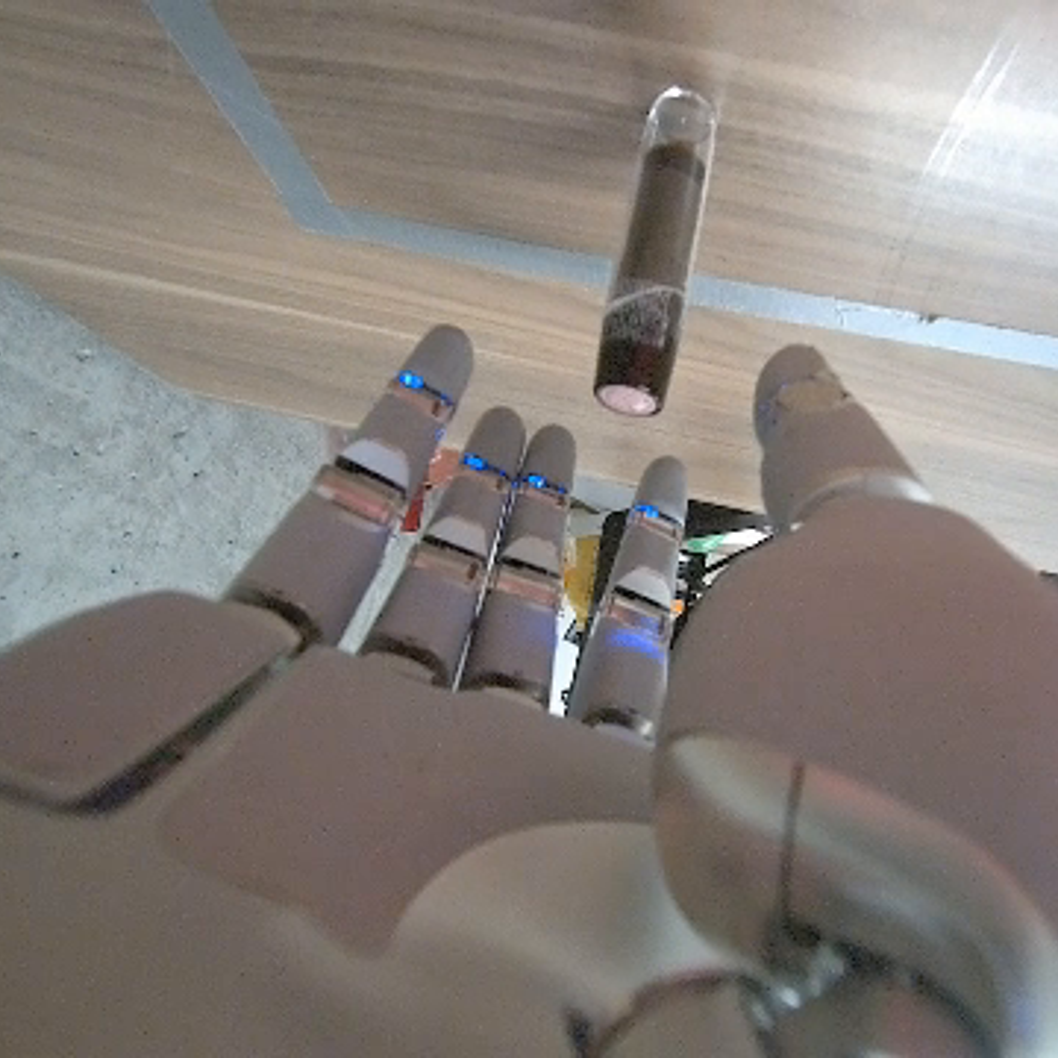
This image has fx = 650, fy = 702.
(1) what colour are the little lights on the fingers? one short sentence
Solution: The lights on the fingers are blue.
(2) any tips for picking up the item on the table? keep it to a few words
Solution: pinch gently around its sides, it may roll
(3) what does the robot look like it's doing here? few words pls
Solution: reaching to grasp a small tube
(4) I'm curious how long the lipstick at (648, 251) is. Report lengths in inches.
Solution: 3.2 in
(5) In this picture, how far from the camera is the lipstick at (648, 251), in inches?
Solution: 6.1 in
